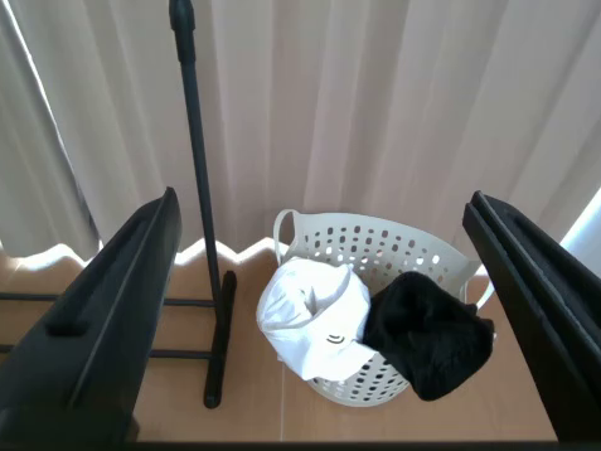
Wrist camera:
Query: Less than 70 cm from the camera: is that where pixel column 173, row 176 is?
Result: nope
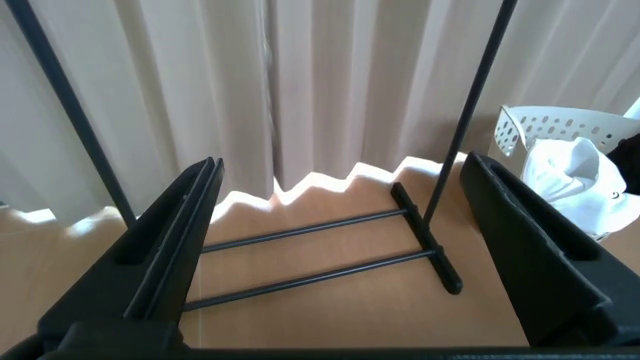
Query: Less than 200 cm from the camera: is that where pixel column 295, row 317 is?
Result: yep
